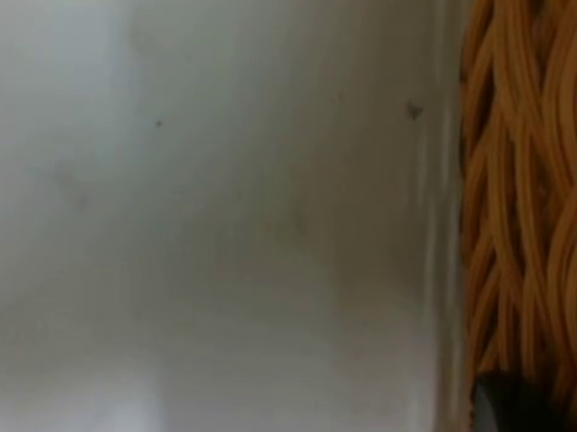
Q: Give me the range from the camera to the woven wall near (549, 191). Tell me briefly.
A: Looks like 4.4 in.
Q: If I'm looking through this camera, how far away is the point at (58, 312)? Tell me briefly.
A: Roughly 4.7 in.
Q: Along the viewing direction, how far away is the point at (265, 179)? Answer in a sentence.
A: I'd estimate 5.0 in.
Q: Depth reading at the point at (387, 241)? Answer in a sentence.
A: That's 5.3 in.
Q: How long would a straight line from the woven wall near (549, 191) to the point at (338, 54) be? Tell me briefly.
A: approx 1.6 in
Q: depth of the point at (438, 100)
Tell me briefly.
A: Approximately 5.1 in.
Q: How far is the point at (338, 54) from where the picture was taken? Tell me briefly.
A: Close to 5.0 in.
